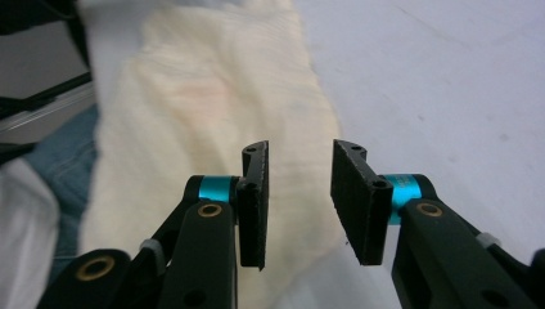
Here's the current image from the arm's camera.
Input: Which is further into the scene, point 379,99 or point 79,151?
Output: Point 79,151 is further.
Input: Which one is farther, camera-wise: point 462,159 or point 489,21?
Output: Farther: point 489,21
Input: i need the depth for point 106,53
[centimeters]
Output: Somewhere near 28.4 cm.
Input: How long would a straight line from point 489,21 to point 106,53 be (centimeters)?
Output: About 33.9 cm apart.
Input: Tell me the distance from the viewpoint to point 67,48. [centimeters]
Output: About 140.6 cm from the camera.
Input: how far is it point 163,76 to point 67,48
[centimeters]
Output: Around 157.6 cm, point to point.
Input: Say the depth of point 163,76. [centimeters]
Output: The depth is 23.6 cm.
